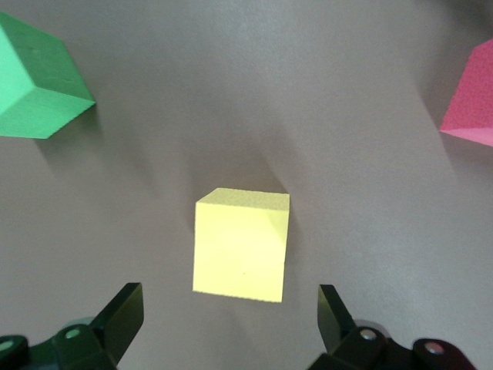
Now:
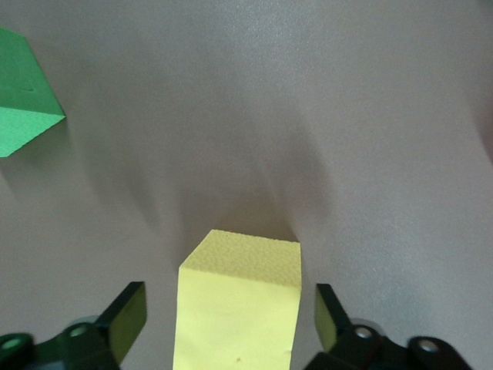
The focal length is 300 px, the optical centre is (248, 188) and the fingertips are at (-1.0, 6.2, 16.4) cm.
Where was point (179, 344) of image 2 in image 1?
[198, 265]
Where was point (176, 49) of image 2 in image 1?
[184, 44]
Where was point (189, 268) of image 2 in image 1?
[205, 203]
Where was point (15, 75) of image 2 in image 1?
[59, 68]
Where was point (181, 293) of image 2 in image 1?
[198, 223]
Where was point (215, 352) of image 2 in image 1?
[225, 269]
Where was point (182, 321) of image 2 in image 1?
[199, 246]
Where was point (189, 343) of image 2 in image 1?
[205, 264]
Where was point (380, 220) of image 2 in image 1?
[351, 170]
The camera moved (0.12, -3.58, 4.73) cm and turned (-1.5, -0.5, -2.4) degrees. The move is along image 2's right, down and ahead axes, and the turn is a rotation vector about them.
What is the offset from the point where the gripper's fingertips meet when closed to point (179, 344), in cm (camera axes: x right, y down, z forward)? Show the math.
In image 1: (198, 265)
Lens distortion: small
Without the rotation = (198, 265) rotated by (1.5, 0.5, 2.4) degrees = (198, 254)
Shift in y = 254 - 344 = -90 px
Pixels from centre = 254 - 188 = 66 px
Depth = (focal length * move down - pixels from centre * move ahead) / shift = (300 * (-3.58) - 66 * 4.73) / (-90) = (-1074 - 312.18) / (-90) = -1386.18 / (-90) = 15.4 cm
Right of the camera = (x - centre x) * depth / focal length = (179 - 248) * 15.4 / 300 = -3.5 cm
Down from the camera = (y - centre y) * depth / focal length = (344 - 188) * 15.4 / 300 = 8.0 cm
From the fingertips = (right, down, depth) - fingertips = (-3.5, 8.0, 15.4) - (-1.0, 6.2, 16.4) = (-2.5, 1.8, -1.0) cm
Would closing now pinch that exact spot? maybe
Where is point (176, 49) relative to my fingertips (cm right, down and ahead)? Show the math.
In image 1: (184, 44)
Lens distortion: small
Without the rotation = (184, 44) rotated by (1.5, 0.5, 2.4) degrees = (192, 32)
Shift in y = 32 - 49 = -17 px
Pixels from centre = 32 - 188 = -156 px
Depth = (focal length * move down - pixels from centre * move ahead) / shift = (300 * (-3.58) - (-156) * 4.73) / (-17) = (-1074 - (-737.88)) / (-17) = -336.12 / (-17) = 19.8 cm
Right of the camera = (x - centre x) * depth / focal length = (176 - 248) * 19.8 / 300 = -4.8 cm
Down from the camera = (y - centre y) * depth / focal length = (49 - 188) * 19.8 / 300 = -9.2 cm
From the fingertips = (right, down, depth) - fingertips = (-4.8, -9.2, 19.8) - (-1.0, 6.2, 16.4) = (-3.8, -15.4, 3.4) cm
Would closing now pinch that exact spot? no
